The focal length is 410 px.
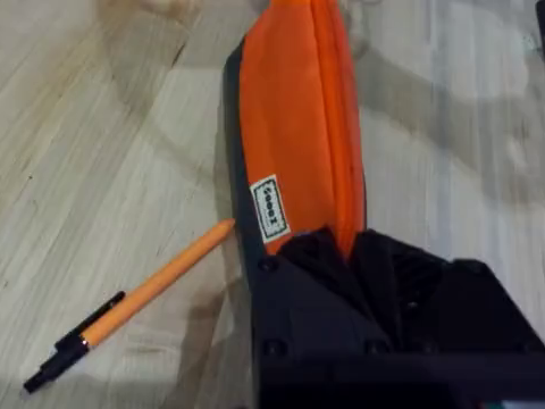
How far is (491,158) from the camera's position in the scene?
0.396m

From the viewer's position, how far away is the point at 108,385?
0.686 feet

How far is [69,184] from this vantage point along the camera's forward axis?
0.820 ft

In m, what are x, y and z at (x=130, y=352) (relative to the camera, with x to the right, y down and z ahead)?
(-0.077, 0.081, 0.220)

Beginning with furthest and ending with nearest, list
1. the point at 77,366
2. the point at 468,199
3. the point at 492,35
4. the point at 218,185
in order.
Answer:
the point at 492,35 → the point at 468,199 → the point at 218,185 → the point at 77,366

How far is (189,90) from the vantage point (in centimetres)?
31.4

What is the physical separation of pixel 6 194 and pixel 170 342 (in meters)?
0.130

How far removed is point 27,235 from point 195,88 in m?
0.162

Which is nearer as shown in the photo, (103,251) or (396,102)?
(103,251)

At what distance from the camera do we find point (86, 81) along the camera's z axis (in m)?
0.288

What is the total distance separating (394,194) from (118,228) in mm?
212

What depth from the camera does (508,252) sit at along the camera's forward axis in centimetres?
34.8

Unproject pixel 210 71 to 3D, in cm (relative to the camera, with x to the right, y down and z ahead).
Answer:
(-5.0, -10.7, 33.1)

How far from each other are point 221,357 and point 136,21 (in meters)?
0.266

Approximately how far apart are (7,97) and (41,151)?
0.156 ft

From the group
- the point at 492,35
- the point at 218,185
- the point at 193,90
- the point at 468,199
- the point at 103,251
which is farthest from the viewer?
the point at 492,35

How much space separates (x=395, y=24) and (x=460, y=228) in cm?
23.2

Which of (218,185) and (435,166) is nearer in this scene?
(218,185)

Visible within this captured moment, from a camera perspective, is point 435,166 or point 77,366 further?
point 435,166

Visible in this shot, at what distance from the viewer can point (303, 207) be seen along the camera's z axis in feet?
0.693

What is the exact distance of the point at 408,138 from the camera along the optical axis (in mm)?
371

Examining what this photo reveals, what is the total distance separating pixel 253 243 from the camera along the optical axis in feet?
0.812

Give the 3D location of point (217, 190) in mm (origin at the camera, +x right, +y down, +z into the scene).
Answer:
(-38, -10, 283)
